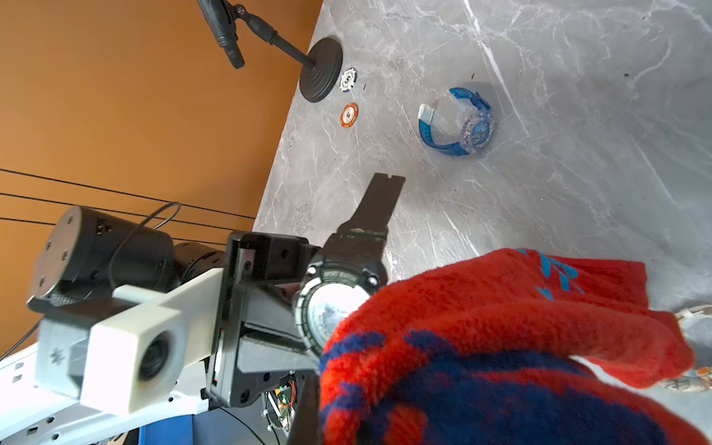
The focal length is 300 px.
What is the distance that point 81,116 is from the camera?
1.597 feet

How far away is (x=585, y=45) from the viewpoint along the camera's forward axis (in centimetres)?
29.6

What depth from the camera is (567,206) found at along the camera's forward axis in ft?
0.94

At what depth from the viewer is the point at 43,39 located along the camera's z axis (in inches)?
17.09

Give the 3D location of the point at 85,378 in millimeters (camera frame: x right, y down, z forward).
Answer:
(-106, 57, 116)

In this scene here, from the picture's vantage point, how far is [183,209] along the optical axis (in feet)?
2.07

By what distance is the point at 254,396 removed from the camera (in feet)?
0.63

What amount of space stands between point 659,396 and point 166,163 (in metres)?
0.73

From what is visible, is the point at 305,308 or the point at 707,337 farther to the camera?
the point at 707,337

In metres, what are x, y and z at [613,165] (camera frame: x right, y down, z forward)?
(0.224, -0.046, 0.267)

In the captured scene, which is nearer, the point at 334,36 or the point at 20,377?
the point at 20,377

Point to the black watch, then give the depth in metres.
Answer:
(331, 308), 0.146 metres

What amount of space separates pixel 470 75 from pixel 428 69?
0.07m

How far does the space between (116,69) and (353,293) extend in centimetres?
59.6

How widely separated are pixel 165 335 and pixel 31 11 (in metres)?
0.57

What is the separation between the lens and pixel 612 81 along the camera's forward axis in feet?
0.91

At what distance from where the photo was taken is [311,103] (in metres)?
0.60

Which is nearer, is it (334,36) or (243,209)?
(334,36)
